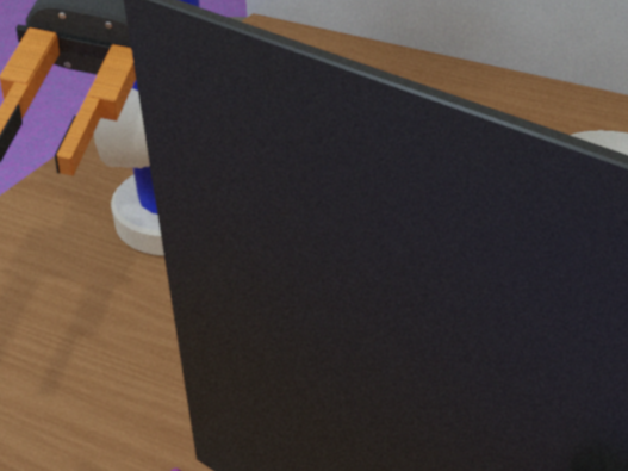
Compute the norm of the vector from the surface at (190, 465) to the surface at (200, 162).
About 37.0 cm.

How far away does the surface at (227, 126) sit from the point where this was shot?
41.2 cm from the camera.

The surface at (597, 32) — depth?
Close to 119.8 cm.

